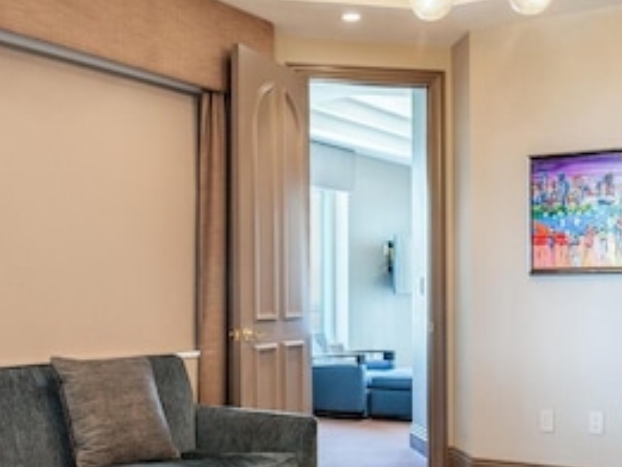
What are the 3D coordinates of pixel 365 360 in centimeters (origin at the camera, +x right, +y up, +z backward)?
(56, -130, -884)

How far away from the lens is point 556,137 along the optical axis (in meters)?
4.59

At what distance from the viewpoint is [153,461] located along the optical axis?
3.42 meters

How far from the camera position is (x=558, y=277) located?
4.54m

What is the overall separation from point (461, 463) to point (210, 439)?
177cm

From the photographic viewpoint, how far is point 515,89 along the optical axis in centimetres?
477

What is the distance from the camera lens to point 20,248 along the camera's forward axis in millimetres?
3800

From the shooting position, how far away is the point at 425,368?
550 centimetres

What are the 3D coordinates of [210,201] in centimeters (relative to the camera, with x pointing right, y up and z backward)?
(-49, 15, -453)

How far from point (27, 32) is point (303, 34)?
70.6 inches

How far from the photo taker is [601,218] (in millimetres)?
4395

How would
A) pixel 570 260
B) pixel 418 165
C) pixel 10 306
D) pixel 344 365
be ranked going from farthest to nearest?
pixel 344 365 → pixel 418 165 → pixel 570 260 → pixel 10 306

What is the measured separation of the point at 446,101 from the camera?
5.17m

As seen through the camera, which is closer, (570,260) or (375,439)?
(570,260)

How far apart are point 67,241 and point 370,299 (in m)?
6.00

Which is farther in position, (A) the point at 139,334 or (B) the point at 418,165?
(B) the point at 418,165

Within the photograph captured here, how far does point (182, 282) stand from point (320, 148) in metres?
4.82

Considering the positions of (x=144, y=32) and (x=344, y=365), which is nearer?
(x=144, y=32)

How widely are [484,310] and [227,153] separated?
5.32 feet

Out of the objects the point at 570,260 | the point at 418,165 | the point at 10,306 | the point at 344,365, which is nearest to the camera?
the point at 10,306

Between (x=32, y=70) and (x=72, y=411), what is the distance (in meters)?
1.46

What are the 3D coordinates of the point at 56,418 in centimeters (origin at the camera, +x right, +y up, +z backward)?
(-97, -71, -341)

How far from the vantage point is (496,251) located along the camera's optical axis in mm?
4782
